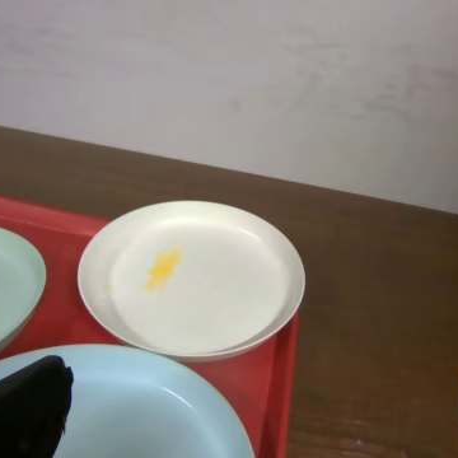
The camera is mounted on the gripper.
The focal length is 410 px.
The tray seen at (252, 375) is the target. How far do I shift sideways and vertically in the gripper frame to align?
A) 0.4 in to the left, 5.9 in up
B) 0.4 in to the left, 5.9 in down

B

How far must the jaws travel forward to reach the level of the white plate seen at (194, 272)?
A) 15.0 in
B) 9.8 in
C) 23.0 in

B

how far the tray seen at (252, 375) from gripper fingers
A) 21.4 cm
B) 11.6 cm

A

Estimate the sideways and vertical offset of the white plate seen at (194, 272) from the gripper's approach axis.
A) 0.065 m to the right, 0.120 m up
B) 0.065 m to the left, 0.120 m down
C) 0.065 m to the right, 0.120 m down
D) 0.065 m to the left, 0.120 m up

B

